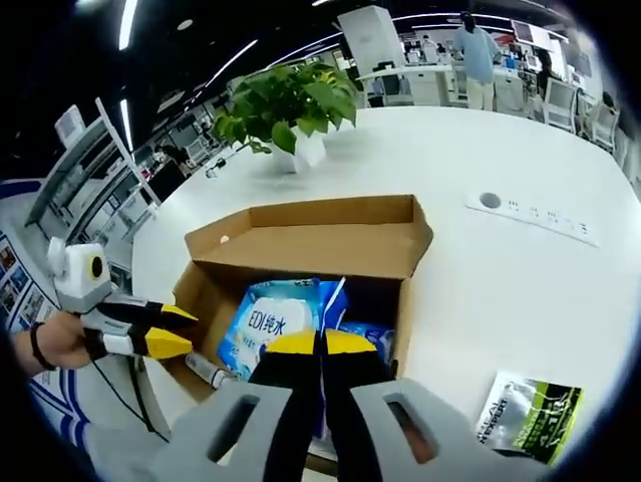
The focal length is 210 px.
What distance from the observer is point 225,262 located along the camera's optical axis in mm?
244

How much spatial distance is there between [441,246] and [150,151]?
21.334ft

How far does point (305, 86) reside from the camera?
348 millimetres

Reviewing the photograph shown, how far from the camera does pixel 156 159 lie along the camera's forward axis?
160.83 inches

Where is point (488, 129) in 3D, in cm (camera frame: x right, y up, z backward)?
(50.1, 33.2, -41.6)

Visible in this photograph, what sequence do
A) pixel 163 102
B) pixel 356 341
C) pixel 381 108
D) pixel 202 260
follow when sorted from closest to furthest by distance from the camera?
pixel 356 341 → pixel 202 260 → pixel 381 108 → pixel 163 102

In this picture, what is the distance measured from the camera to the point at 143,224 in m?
1.051

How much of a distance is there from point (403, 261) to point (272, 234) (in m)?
0.218

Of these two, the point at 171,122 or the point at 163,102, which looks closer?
the point at 163,102

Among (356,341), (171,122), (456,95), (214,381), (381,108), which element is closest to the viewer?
(356,341)

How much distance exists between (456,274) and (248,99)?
473mm

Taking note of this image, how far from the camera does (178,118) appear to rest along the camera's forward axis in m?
4.187

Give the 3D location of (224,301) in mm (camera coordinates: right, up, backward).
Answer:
(-162, -103, -320)

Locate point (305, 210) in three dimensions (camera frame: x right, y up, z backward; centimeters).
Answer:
(-2.4, 5.0, -34.0)

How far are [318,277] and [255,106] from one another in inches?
14.99

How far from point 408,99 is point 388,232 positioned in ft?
13.444

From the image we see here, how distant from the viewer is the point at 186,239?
0.274m

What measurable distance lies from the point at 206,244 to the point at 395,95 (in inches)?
171.41

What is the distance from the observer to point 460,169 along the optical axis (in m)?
0.340

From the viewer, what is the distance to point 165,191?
76.11 inches

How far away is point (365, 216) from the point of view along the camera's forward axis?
297 millimetres

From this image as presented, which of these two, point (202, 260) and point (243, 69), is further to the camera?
point (243, 69)
